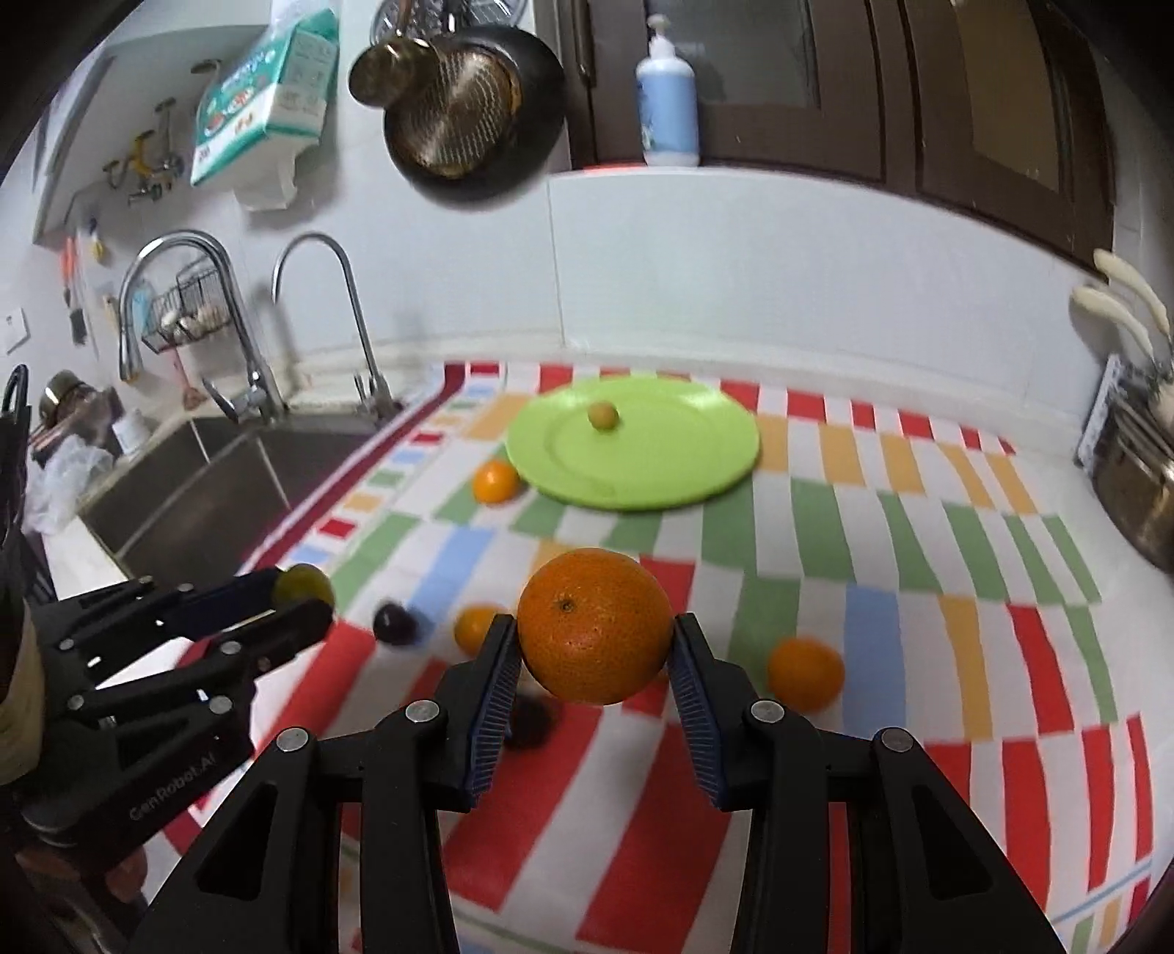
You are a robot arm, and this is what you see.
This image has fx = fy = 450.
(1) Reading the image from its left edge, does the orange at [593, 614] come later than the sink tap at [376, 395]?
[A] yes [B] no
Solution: [A] yes
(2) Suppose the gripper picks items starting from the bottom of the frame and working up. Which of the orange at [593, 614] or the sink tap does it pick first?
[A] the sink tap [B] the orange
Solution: [B] the orange
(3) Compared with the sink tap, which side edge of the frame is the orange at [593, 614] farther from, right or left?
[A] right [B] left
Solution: [B] left
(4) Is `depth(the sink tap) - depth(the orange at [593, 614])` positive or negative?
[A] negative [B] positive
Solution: [B] positive
